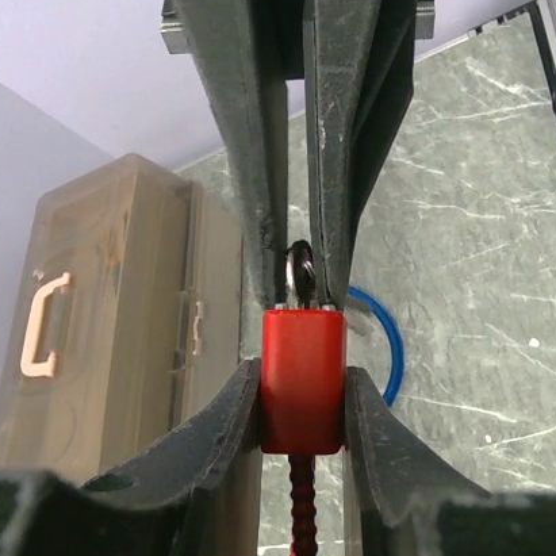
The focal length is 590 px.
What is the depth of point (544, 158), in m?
0.650
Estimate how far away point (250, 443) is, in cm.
9.2
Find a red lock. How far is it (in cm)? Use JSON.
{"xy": [302, 333], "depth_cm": 12.3}
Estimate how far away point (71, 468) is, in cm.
58.1
